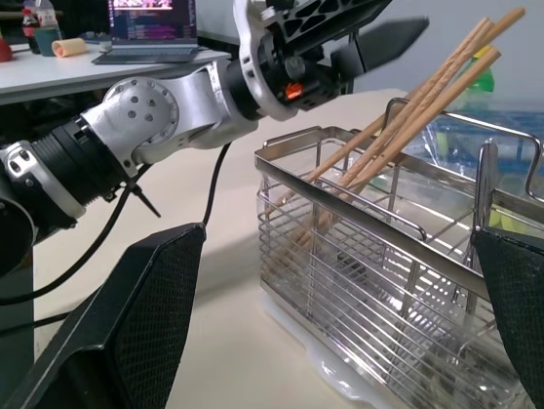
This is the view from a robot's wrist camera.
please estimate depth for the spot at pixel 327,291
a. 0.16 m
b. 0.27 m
b.
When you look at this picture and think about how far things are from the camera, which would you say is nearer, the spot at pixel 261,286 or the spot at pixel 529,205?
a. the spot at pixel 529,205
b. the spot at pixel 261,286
a.
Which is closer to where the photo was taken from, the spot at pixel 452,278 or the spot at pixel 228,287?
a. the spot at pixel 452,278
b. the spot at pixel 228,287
a.
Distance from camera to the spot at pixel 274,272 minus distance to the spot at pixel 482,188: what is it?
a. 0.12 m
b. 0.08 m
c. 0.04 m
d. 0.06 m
b.
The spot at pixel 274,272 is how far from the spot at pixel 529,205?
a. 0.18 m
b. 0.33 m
a.
